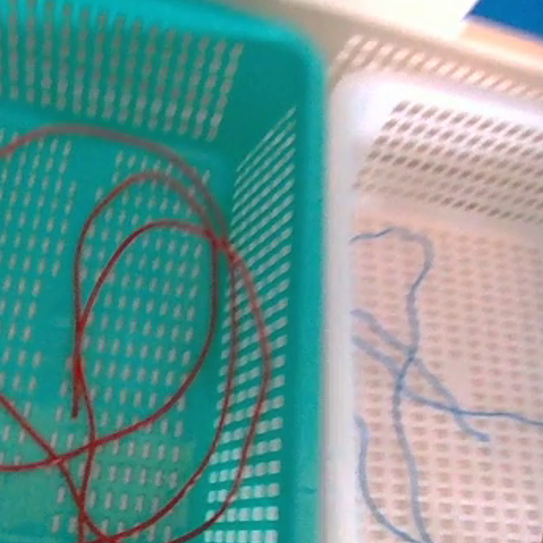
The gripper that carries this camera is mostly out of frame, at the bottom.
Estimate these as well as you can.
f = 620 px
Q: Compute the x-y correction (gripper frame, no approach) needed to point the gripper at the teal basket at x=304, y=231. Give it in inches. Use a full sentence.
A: To center the teal basket at x=304, y=231 on the tool axis, the gripper moves 1.6 inches to the right and 1.7 inches down.
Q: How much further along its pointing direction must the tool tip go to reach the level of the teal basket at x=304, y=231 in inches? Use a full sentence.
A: The teal basket at x=304, y=231 lies ahead of the gripper tips, along the gripper axis, by 9.6 inches.
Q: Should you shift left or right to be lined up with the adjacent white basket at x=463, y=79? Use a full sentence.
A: Aligning the TCP with the adjacent white basket at x=463, y=79 requires a shift to the right.
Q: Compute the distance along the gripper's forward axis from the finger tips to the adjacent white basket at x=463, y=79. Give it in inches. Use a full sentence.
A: The fingertips would draw level with the adjacent white basket at x=463, y=79 after a forward move of 14.8 inches.
